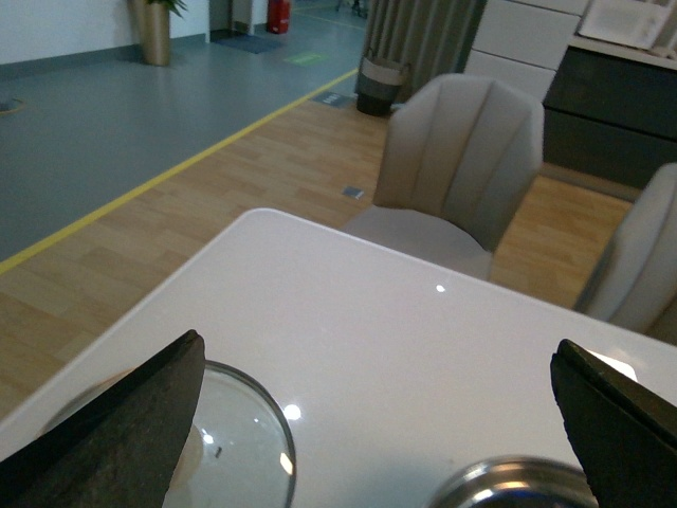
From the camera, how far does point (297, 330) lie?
56.2 cm

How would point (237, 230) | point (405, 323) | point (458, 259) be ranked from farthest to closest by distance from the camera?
point (458, 259), point (237, 230), point (405, 323)

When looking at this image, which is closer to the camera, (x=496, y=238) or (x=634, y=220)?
(x=634, y=220)

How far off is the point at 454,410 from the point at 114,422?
1.604 feet

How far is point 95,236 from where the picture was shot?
72.24 inches

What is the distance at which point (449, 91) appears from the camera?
1.33m

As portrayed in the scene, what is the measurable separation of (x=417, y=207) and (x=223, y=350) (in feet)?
3.67

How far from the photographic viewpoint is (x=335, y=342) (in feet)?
1.82

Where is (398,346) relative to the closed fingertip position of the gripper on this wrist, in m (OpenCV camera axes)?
(0.073, 0.095, 0.467)

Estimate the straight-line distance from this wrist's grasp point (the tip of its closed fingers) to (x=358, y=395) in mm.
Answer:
416

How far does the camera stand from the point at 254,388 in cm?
47.1

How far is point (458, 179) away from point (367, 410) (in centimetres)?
109.4

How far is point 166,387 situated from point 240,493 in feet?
1.19

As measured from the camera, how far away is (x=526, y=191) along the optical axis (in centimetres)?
122.3

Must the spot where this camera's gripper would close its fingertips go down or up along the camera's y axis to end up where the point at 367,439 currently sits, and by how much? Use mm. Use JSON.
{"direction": "down", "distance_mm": 170}

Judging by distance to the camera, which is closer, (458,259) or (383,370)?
(383,370)

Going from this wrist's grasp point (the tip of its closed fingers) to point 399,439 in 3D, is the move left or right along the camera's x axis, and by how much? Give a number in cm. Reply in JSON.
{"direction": "right", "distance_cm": 5.9}

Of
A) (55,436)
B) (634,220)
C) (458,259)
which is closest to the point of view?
(55,436)

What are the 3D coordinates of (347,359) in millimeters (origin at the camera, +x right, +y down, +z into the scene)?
(13, 126, 536)

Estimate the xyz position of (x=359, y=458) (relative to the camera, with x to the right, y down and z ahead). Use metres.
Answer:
(0.022, 0.203, 0.431)

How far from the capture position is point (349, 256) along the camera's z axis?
2.332 feet

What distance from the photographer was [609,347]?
0.63 metres

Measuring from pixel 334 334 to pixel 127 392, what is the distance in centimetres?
49.8

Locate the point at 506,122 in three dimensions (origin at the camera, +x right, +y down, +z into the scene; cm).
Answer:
(51.2, -41.7, 127.3)

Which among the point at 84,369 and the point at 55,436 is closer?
the point at 55,436

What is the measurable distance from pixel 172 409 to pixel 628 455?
8.7 cm

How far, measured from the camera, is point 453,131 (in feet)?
4.45
